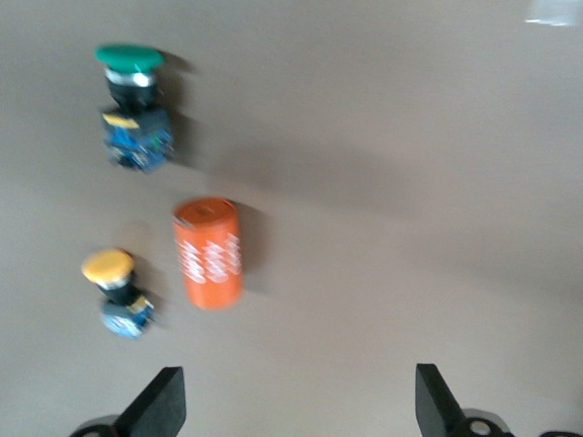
If the wrist camera rolled 180 degrees about its lens axis, on which side of the yellow button located at (111,266) would the orange cylinder located at (205,224) appear, left or right? left
Suppose a sheet of paper hides the photo's left half. Would most of the green button located at (125,59) be hidden? yes
Would it be incorrect to say the yellow button located at (111,266) sits farther from the lens than the green button located at (125,59)? no
Suppose the yellow button located at (111,266) and the green button located at (125,59) traded spots. Would the yellow button located at (111,266) then be farther from the camera than the green button located at (125,59)? no
Going left to right through the image, is the orange cylinder located at (205,224) the first of the orange cylinder located at (205,224) and the yellow button located at (111,266) you would count? no
